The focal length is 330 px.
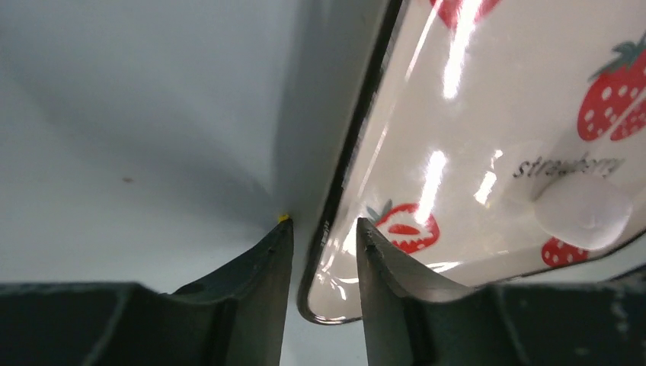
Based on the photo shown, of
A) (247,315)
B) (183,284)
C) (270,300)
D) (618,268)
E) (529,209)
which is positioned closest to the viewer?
(247,315)

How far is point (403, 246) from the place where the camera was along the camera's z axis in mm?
195

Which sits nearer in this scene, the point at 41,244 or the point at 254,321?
the point at 254,321

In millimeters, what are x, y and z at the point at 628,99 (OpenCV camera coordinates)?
(166, -46, 178)

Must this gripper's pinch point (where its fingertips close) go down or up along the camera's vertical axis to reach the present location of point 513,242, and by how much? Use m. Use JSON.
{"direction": "down", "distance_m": 0.025}

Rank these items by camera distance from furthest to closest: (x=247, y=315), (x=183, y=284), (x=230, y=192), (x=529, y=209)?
(x=529, y=209), (x=183, y=284), (x=230, y=192), (x=247, y=315)

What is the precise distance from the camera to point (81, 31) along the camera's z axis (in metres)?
0.078

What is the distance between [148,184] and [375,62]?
87mm

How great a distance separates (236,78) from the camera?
0.098 m

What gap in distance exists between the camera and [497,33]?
0.394 feet

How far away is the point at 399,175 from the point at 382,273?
0.245 ft

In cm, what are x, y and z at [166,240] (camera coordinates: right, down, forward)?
(-6.3, 2.3, 13.0)

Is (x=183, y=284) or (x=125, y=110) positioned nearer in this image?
(x=125, y=110)

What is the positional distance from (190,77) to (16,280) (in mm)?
100

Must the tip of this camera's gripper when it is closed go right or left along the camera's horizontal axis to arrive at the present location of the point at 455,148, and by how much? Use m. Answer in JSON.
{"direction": "right", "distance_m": 0.063}

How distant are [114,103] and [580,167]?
0.826ft

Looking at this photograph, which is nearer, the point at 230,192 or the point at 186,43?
the point at 186,43

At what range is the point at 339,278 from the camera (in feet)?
0.640

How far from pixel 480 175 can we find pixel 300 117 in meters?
0.112

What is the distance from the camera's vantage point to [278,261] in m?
0.115

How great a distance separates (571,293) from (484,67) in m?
0.118

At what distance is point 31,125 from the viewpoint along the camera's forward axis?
87 mm

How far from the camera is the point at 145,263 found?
0.439 ft

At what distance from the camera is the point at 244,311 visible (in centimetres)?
7.1

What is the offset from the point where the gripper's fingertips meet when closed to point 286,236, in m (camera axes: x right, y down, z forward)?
(-0.014, 0.002, -0.018)

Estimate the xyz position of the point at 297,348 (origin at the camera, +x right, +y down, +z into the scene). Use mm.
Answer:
(-21, 122, 241)

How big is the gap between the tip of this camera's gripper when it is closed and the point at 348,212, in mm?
16
